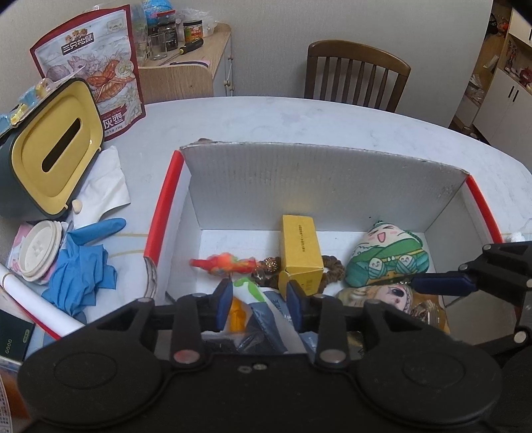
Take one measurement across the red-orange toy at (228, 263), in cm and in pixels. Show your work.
Actual size ≈ 5.1 cm
Edges: (199, 267), (255, 260)
Apparent size = sqrt((255 - 199)^2 + (267 - 260)^2) = 56 px
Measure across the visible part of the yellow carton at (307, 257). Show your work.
Actual size ≈ 3.2 cm
Edges: (281, 256), (322, 258)
Apparent size = sqrt((322 - 281)^2 + (258 - 256)^2) = 41 px
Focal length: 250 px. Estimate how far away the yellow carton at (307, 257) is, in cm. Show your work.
Distance from the camera = focal length * actual size / apparent size = 250 * 3.2 / 41 = 19.5 cm
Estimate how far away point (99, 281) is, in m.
0.206
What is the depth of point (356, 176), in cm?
19.9
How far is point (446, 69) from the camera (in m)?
0.794
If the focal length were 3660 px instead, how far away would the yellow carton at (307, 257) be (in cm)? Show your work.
Distance from the camera = focal length * actual size / apparent size = 3660 * 3.2 / 41 = 285.7 cm
